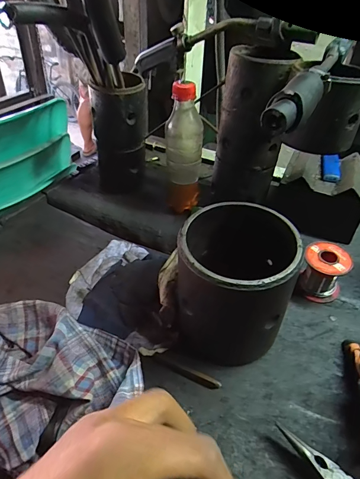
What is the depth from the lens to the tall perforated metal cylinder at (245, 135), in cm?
47.7
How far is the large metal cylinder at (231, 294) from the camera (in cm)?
34.1
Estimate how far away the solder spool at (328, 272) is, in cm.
40.7
